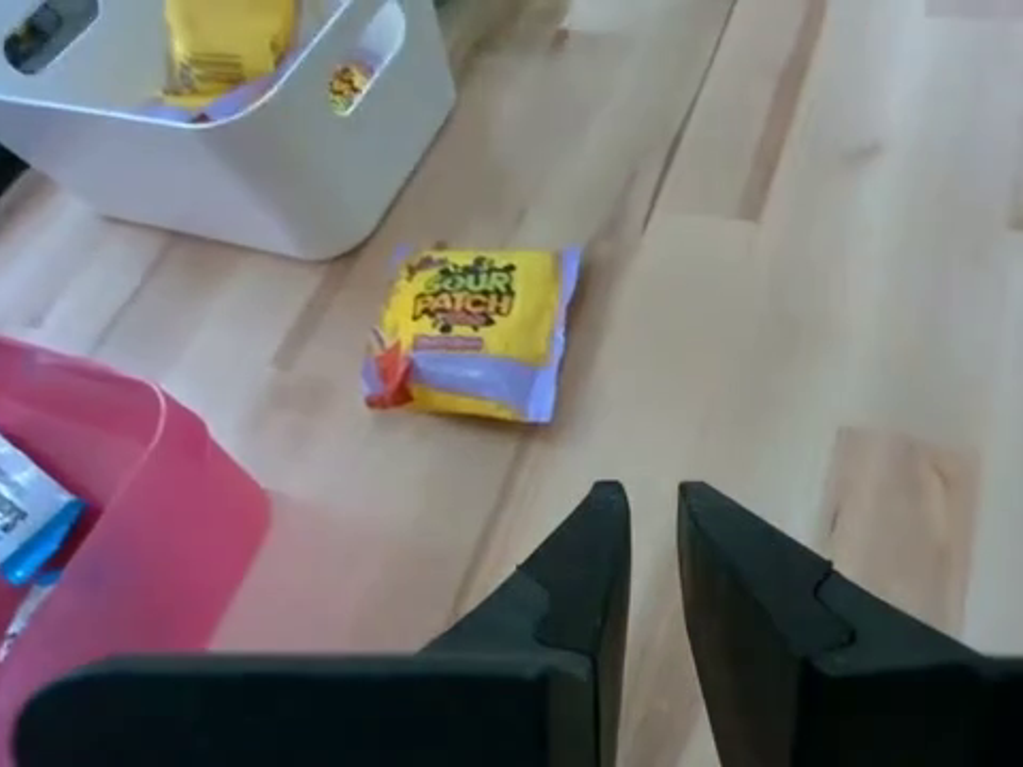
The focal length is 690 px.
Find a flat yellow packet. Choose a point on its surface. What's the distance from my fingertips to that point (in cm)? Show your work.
Where the fingertips would meet: pixel (654, 511), depth ≈ 11.0 cm
Flat yellow packet: pixel (472, 331), depth ≈ 24.9 cm
Ahead = object depth − fingertip depth = 24.9 − 11.0 = 13.9 cm
Right of the fingertips ≈ -5.3 cm
Down from the fingertips ≈ -4.0 cm
Total distance = √(ahead² + right² + down²) = √(13.9² + (-5.3)² + (-4.0)²) = 15.4 cm
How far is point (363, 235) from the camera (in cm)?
30.3
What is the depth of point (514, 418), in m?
0.239
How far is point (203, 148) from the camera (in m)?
0.242
